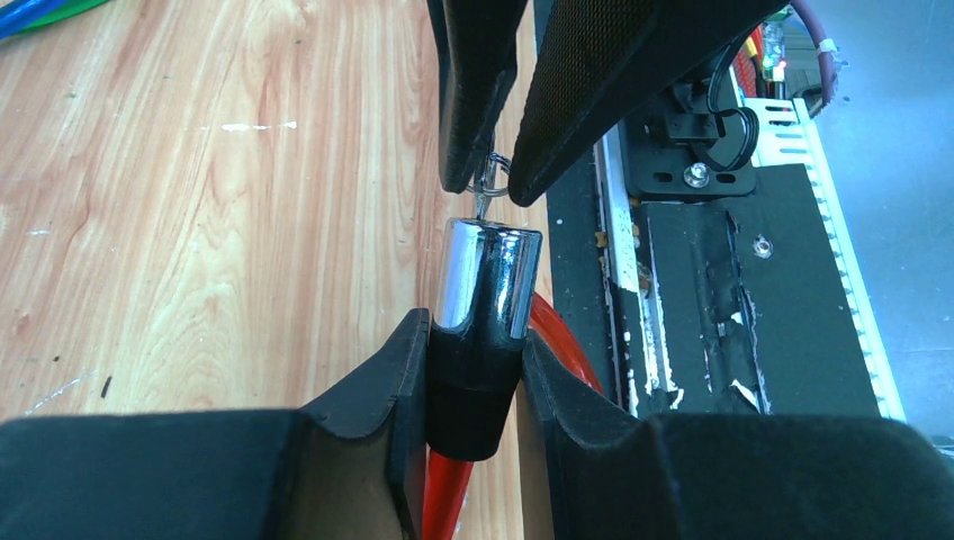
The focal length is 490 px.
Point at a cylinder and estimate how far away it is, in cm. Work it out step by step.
Pixel: (492, 252)
Edge pixels: (457, 458), (496, 223)
Apparent size = √((496 - 457)² + (458 - 223)²) = 238 px
Actual size ≈ 5.7 cm
Distance = focal length × actual size / apparent size = 490 × 5.7 / 238 = 11.7 cm
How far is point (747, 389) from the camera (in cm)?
22.8
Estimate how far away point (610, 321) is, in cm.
25.8
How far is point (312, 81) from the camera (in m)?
0.294
